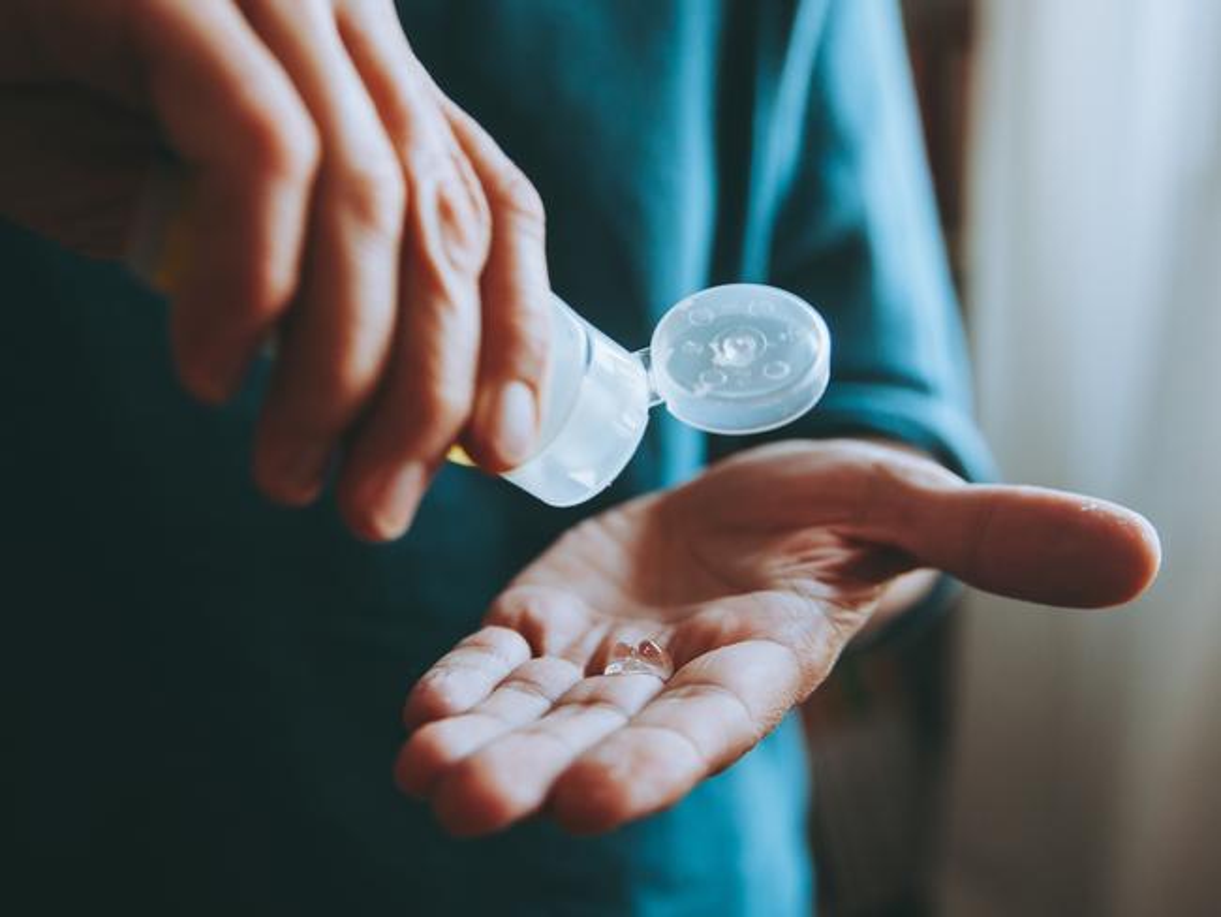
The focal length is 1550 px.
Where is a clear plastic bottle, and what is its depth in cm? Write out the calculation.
Position in the image: (596, 374)
Edge pixels: (128, 262), (810, 403)
Apparent size = sqrt((810 - 128)^2 + (403 - 262)^2) = 696 px
True size: about 12.5 cm
Distance = focal length * true size / apparent size = 1550 * 12.5 / 696 = 27.8 cm
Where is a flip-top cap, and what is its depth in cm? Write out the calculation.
Position in the image: (741, 359)
Edge pixels: (652, 365), (829, 352)
Apparent size = sqrt((829 - 652)^2 + (365 - 352)^2) = 177 px
True size: about 3.2 cm
Distance = focal length * true size / apparent size = 1550 * 3.2 / 177 = 28.0 cm
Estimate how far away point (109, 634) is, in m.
0.371
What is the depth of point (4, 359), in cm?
35.4
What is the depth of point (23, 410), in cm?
35.7
